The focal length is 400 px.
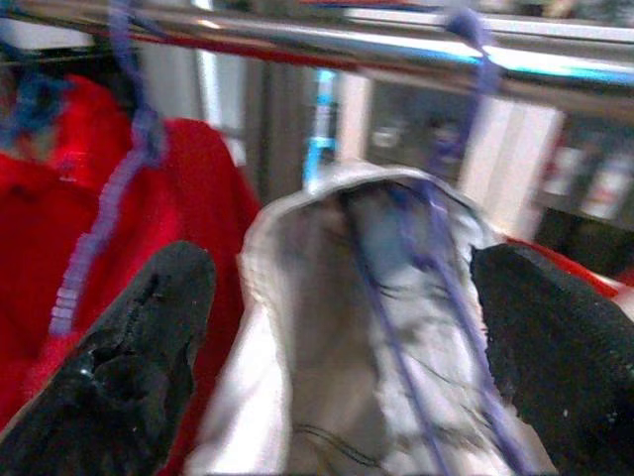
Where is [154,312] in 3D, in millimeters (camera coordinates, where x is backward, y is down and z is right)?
(-71, 14, -29)

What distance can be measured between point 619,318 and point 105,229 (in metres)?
0.29

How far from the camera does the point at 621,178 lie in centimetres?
66.8

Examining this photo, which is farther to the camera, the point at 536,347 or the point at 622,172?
the point at 622,172

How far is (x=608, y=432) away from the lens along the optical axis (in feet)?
0.20

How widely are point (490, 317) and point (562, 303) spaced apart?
25mm

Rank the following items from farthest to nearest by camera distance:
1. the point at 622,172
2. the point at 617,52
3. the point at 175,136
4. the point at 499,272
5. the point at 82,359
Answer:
the point at 622,172, the point at 175,136, the point at 617,52, the point at 499,272, the point at 82,359

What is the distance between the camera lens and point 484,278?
0.10 m

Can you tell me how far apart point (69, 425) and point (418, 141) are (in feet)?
2.94

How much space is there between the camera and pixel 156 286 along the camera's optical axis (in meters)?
0.07

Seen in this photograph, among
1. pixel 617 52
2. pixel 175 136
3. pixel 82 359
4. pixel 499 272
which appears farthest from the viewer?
pixel 175 136

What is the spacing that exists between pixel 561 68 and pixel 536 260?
8.8 centimetres

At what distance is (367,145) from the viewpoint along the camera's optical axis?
87.5 centimetres

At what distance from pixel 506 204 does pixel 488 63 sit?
656 millimetres

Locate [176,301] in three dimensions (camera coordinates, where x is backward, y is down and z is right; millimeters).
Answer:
(-77, 13, -27)

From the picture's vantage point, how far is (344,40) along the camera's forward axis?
17.3 cm

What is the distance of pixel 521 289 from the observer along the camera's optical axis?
0.272 feet

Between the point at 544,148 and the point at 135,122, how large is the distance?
0.65m

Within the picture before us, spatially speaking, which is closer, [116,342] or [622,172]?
[116,342]

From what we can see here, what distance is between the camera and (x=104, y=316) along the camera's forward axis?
68 mm

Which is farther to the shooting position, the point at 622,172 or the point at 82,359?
the point at 622,172

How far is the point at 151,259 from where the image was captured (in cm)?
8.6

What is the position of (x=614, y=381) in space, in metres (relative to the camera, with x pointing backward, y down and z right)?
(-0.061, 0.023, 0.046)
